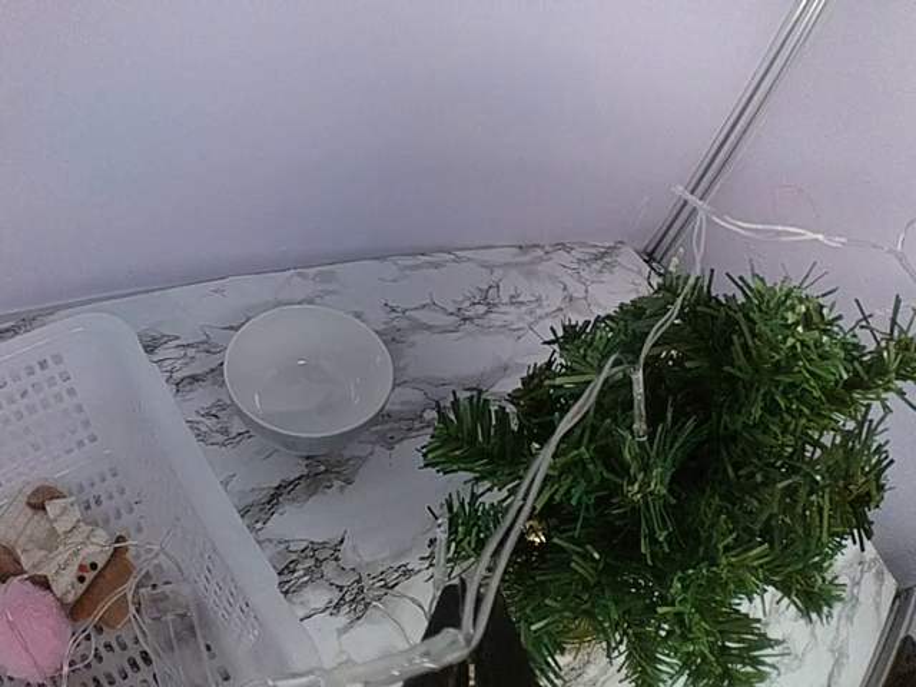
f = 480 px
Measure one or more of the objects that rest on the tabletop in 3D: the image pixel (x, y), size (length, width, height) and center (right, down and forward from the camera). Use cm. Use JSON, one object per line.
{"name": "white bowl", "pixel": [307, 379], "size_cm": [11.7, 11.6, 6.5], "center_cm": [-11.1, 3.7, 34.3]}

